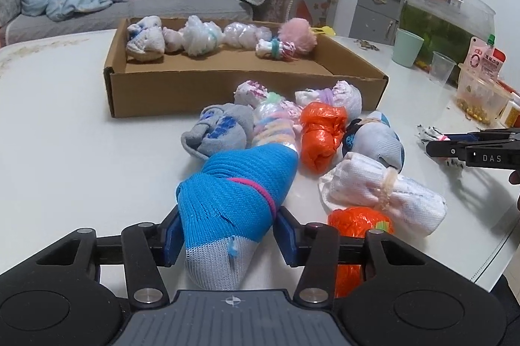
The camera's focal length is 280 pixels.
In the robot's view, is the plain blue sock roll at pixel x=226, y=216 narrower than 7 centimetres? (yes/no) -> yes
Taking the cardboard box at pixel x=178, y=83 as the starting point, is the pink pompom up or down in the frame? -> up
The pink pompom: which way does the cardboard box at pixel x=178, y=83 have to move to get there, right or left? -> right
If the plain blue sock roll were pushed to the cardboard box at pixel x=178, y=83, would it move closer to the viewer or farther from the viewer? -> farther
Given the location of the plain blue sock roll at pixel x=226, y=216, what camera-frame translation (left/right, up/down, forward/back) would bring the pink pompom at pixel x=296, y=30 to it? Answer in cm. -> 11.1 left, 22.6 down and 30.8 back
